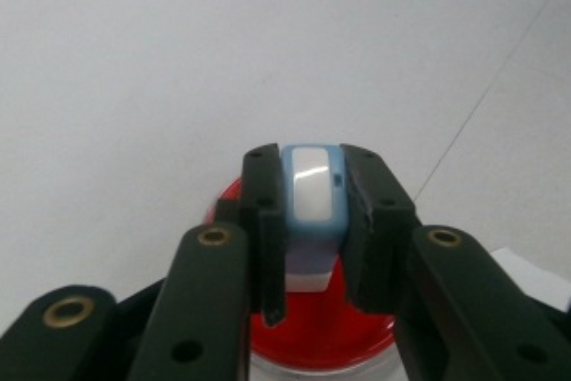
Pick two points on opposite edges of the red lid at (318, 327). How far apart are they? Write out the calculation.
Actual size ≈ 2.6 cm
Endpoints: (296, 293), (344, 368)
Apparent size = √((344 − 296)² + (368 − 293)²) = 89 px
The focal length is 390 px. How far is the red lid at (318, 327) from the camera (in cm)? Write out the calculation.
Depth = focal length × actual size / apparent size = 390 × 2.6 / 89 = 11.4 cm
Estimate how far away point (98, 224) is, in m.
0.151
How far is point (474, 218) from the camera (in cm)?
15.2
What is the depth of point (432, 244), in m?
0.076
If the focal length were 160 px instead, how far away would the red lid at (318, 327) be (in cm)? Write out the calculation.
Depth = focal length × actual size / apparent size = 160 × 2.6 / 89 = 4.7 cm
